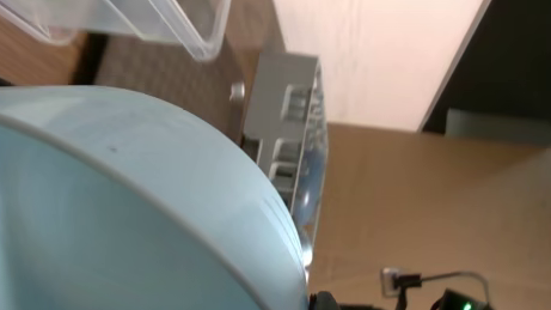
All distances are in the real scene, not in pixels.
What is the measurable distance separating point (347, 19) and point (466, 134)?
600mm

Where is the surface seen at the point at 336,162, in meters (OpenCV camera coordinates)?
(0.182, 0.022, 1.146)

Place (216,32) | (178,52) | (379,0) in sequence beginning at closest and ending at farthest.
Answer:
1. (216,32)
2. (178,52)
3. (379,0)

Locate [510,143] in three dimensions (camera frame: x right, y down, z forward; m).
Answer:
(0.674, -0.035, 1.067)

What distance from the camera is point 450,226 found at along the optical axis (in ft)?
3.44

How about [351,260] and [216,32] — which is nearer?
[216,32]

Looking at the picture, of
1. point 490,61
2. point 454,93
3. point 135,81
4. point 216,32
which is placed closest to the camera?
point 216,32

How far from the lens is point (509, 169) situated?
3.439ft

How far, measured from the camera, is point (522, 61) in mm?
915

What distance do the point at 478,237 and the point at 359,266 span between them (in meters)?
0.34

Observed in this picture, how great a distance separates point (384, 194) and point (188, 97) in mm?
811

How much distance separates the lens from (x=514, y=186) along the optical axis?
3.396 feet

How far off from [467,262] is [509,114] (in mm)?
427

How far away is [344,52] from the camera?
81.9 centimetres

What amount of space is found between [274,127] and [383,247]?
619mm

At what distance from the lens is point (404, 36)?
2.395 feet

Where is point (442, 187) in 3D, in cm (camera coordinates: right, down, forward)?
(47.8, 9.2, 107.6)

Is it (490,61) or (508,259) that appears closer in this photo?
(490,61)

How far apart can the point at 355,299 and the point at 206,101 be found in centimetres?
80.4

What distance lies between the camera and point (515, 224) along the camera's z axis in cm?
101.2

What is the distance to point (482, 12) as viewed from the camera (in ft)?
2.09

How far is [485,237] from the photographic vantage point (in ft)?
3.35

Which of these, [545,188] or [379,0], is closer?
[379,0]
